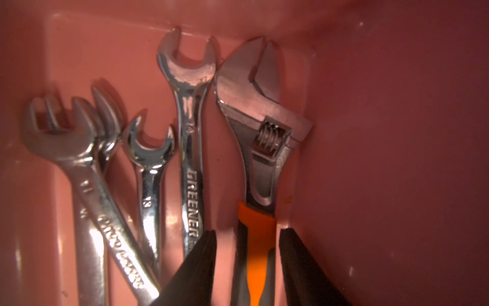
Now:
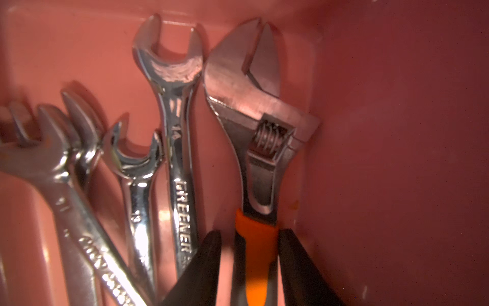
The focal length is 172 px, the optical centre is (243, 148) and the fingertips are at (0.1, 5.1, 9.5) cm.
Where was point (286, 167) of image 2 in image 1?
[284, 163]
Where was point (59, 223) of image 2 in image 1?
[79, 203]
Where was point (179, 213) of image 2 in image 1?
[188, 200]
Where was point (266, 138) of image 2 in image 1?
[267, 138]
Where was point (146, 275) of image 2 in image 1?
[153, 256]
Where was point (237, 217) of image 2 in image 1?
[240, 207]
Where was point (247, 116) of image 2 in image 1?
[251, 118]
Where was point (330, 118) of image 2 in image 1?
[321, 122]
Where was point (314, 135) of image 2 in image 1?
[308, 136]
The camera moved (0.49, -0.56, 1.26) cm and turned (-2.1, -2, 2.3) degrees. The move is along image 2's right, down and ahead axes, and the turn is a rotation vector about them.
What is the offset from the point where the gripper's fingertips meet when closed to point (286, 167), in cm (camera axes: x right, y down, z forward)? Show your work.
Match in image 1: (284, 163)
Lens distortion: small
With the camera's turn undone = (284, 163) rotated by (2.1, 2, -2.3) degrees = (291, 155)
Shift in y = 155 - 167 = -12 px
Pixels from centre = 155 - 148 = 7 px
Depth = (focal length × move down - pixels from centre × move ahead) / shift = (172 × (-0.56) - 7 × 1.26) / (-12) = (-96.32 - 8.82) / (-12) = -105.14 / (-12) = 8.8 cm
Right of the camera = (x - centre x) × depth / focal length = (286 - 243) × 8.8 / 172 = 2.2 cm
Down from the camera = (y - centre y) × depth / focal length = (167 - 148) × 8.8 / 172 = 1.0 cm
From the fingertips = (right, down, depth) - fingertips = (2.2, 1.0, 8.8) - (0.1, 5.1, 9.5) = (2.1, -4.1, -0.7) cm
Between the fingers? no
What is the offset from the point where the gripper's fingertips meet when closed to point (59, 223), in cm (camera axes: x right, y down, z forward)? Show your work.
Match in image 1: (79, 203)
Lens distortion: small
With the camera's turn undone = (79, 203) rotated by (2.1, 2, -2.3) degrees = (94, 201)
Shift in x = 94 - 59 = 35 px
Pixels from centre = 94 - 243 = -149 px
Depth = (focal length × move right - pixels from centre × move ahead) / shift = (172 × 0.49 - (-149) × 1.26) / 35 = (84.28 - (-187.74)) / 35 = 272.02 / 35 = 7.8 cm
Right of the camera ≈ -8.4 cm
Down from the camera ≈ 3.2 cm
From the fingertips = (right, down, depth) - fingertips = (-8.4, 3.2, 7.8) - (0.1, 5.1, 9.5) = (-8.5, -1.9, -1.7) cm
Between the fingers? no
